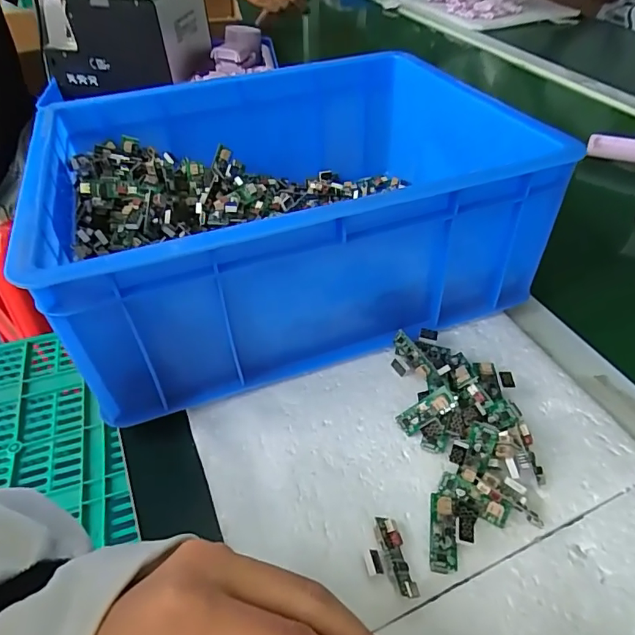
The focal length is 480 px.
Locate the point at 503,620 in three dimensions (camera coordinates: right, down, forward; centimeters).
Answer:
(9.1, 14.8, 23.4)

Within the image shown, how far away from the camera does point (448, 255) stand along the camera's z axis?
31.9cm

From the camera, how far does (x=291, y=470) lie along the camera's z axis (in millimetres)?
286

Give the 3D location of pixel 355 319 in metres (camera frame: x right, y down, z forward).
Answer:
(0.027, 0.001, 0.334)

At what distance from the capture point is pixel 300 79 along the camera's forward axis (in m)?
0.431

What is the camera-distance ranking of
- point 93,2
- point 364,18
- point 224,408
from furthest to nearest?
point 364,18 → point 93,2 → point 224,408

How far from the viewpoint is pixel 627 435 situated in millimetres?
298

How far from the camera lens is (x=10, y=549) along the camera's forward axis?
0.816 ft

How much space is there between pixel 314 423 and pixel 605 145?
510mm

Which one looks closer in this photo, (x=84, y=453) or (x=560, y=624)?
(x=560, y=624)

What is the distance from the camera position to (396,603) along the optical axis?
240 mm

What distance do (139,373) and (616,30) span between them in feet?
4.297

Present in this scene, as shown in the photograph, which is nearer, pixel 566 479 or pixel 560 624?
pixel 560 624

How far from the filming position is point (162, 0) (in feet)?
1.833

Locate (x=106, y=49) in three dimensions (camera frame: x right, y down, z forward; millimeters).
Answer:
(-257, -326, 577)

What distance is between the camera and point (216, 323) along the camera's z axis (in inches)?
11.39

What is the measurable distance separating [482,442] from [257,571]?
14.1cm

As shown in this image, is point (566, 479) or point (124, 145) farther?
point (124, 145)

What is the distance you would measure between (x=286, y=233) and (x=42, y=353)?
73.6cm

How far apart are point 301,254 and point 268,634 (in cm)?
17.8

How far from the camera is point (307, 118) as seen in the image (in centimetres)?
45.4

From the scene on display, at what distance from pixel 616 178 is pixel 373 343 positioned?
0.432 m

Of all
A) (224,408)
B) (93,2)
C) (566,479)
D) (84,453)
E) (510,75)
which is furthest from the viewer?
(510,75)
